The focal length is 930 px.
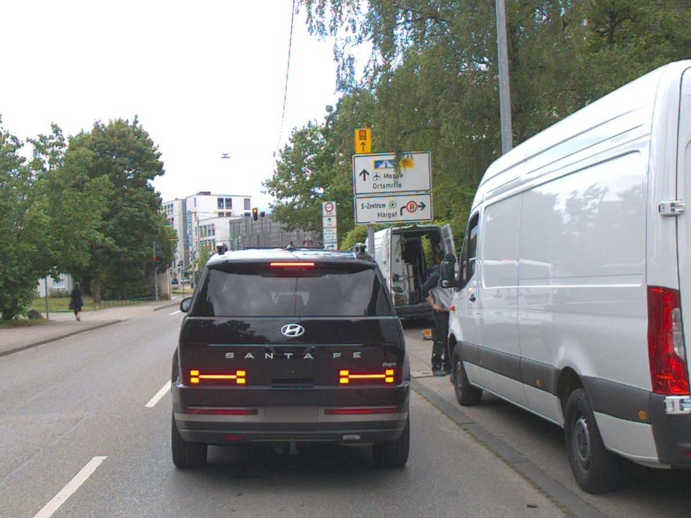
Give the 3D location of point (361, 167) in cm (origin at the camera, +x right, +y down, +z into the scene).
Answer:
(40, -226, 2427)

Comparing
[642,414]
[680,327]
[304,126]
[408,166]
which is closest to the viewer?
[680,327]

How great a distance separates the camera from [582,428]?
22.3 feet

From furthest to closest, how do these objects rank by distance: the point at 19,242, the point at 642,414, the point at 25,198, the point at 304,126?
the point at 304,126 > the point at 25,198 > the point at 19,242 > the point at 642,414

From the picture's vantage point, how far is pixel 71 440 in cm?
859

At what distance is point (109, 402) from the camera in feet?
37.3

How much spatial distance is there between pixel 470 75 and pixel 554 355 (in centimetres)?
1382

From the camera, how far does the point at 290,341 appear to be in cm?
662

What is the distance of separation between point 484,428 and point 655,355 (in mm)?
4177

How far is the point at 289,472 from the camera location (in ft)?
21.8

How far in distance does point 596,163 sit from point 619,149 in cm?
43

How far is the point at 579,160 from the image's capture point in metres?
6.75

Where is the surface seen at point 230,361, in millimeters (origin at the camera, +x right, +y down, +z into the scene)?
(-830, 703, 6683)

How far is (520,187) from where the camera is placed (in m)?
8.28

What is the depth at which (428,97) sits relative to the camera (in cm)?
2351

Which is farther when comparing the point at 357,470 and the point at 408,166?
the point at 408,166

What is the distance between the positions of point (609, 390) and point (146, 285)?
226 feet

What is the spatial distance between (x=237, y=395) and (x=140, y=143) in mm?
55293

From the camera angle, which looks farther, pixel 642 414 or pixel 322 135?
pixel 322 135

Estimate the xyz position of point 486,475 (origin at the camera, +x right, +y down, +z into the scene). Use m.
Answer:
(1.08, 1.59, 7.23)

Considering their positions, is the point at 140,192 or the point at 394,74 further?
the point at 140,192

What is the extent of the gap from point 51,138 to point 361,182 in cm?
1617

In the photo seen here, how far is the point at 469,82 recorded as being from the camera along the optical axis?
67.2 ft
